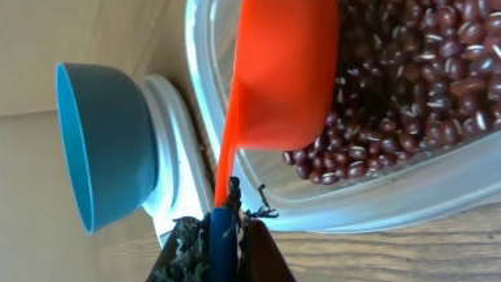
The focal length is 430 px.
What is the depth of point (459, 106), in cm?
11.8
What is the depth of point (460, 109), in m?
0.117
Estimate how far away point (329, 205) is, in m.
0.132
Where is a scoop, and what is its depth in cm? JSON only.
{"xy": [286, 36], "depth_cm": 11.9}
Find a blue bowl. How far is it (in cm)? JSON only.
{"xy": [102, 108], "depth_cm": 35.7}
